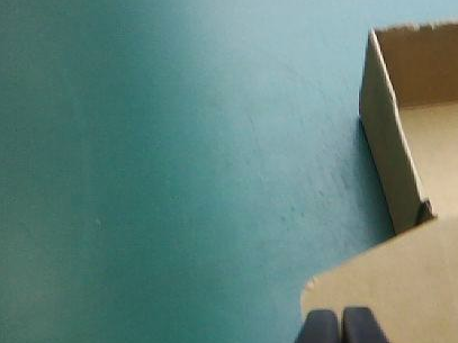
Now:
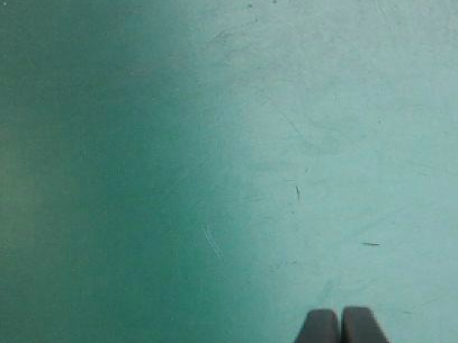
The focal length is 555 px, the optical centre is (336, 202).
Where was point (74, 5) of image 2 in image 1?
[152, 222]
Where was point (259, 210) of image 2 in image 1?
out of view
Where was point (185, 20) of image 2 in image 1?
[234, 232]
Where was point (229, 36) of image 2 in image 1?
[267, 244]
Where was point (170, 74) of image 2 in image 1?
[222, 277]
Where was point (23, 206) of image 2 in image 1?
out of view
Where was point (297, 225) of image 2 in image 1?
out of view
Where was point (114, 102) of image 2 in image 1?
[180, 301]
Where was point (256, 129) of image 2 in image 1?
[287, 321]
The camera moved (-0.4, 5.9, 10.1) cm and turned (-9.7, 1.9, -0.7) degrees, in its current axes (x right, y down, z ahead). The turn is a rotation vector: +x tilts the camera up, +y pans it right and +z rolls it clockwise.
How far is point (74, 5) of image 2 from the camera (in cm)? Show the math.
Match in image 1: (152, 222)
Lens distortion: small
With the camera's turn undone = (152, 222) rotated by (9.7, -1.9, 0.7) degrees = (130, 125)
Parallax in y = 125 − 5 = 120 px
Pixels from centre = 125 − 202 = -77 px
Depth = (focal length × move down − pixels from centre × move ahead) ÷ parallax = (555 × 5.9 − (-77) × 10.1) ÷ 120 = (3274.5 − (-777.7)) ÷ 120 = 4052.2 ÷ 120 = 33.8 cm
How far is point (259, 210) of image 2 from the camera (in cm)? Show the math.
Match in image 1: out of view, so can't triangulate
Depth by eye ≈ 30.4 cm
